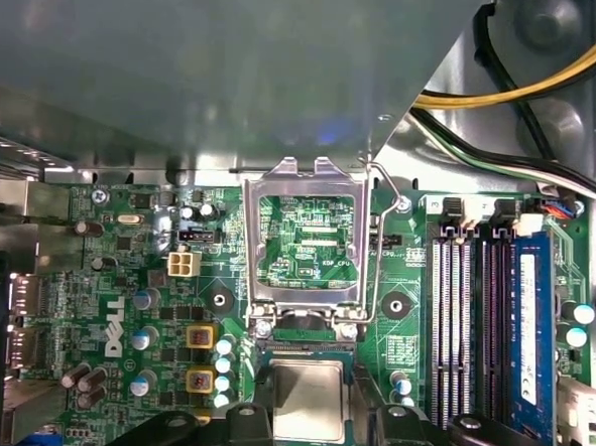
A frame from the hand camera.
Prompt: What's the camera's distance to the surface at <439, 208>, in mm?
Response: 168mm, roughly.

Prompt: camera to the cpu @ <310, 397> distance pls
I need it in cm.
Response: Close to 15.6cm.

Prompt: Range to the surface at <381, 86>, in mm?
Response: About 86mm.

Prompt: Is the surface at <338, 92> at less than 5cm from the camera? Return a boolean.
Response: False

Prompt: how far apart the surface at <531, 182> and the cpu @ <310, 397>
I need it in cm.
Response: Somewhere around 13.1cm.

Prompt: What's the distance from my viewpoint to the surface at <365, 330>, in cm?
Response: About 16.6cm from the camera.

